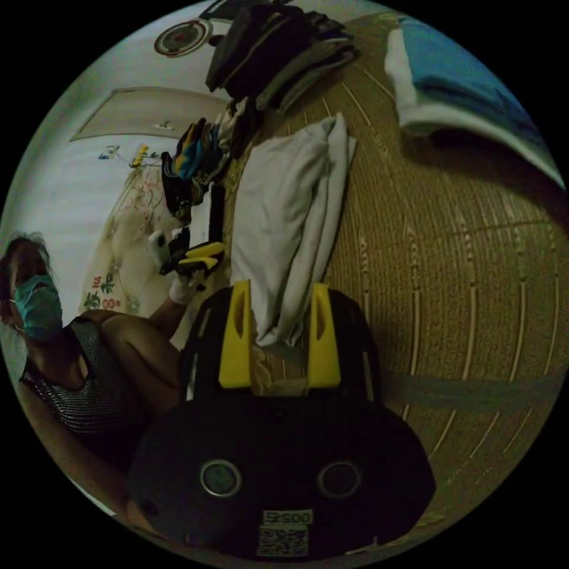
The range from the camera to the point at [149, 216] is 92 cm.
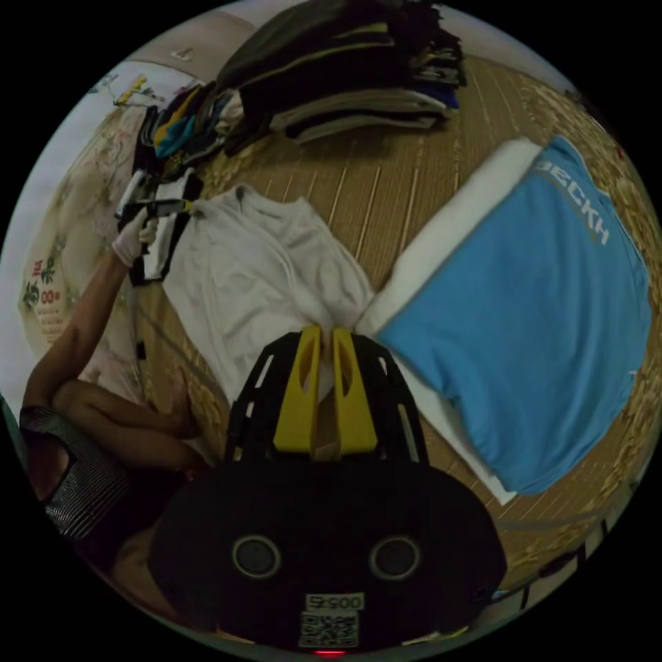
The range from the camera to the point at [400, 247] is 23 cm.
